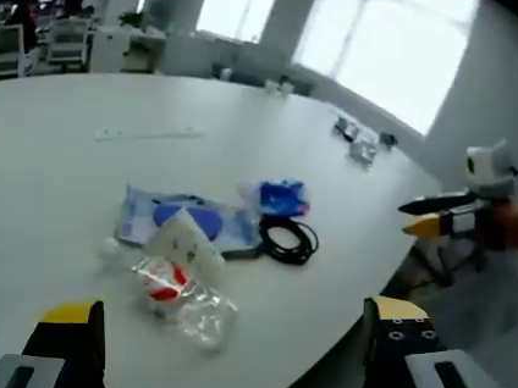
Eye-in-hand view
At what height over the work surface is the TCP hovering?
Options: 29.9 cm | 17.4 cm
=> 17.4 cm
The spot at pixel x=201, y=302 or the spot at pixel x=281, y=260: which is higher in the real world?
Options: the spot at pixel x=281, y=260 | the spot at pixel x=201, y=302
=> the spot at pixel x=201, y=302
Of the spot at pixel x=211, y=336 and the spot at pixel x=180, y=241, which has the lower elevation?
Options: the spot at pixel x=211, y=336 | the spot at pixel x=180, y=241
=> the spot at pixel x=211, y=336
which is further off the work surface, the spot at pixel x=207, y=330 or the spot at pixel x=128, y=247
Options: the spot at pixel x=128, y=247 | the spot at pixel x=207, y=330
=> the spot at pixel x=207, y=330
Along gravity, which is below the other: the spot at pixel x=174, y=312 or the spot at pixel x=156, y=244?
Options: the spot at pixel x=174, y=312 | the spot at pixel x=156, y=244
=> the spot at pixel x=174, y=312
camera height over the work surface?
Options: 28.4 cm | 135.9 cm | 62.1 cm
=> 28.4 cm
